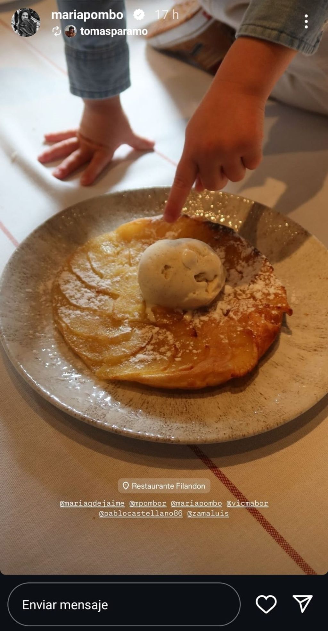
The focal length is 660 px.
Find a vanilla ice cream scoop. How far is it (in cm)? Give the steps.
Location: (180, 274)
Endpoints: (138, 272), (225, 274)
Apparent span = √((225 - 138)² + (274 - 272)²) = 87 px
Actual span ≈ 6.6 cm
Depth = focal length × actual span / apparent span = 660 × 6.6 / 87 = 50.1 cm
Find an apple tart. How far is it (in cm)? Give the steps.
Location: (164, 330)
Endpoints: (52, 300), (290, 313)
Apparent span = √((290 - 52)² + (313 - 300)²) = 238 px
Actual span ≈ 18.0 cm
Depth = focal length × actual span / apparent span = 660 × 18.0 / 238 = 49.9 cm
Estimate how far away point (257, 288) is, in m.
0.513
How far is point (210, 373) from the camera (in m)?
0.454
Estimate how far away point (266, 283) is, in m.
0.513
